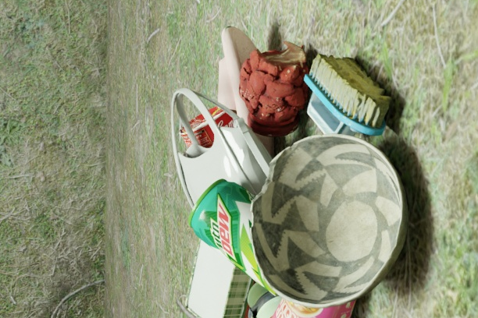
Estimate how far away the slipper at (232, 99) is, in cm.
102.8
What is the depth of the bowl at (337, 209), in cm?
74.4
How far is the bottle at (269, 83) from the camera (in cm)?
93.3
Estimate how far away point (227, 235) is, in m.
0.828
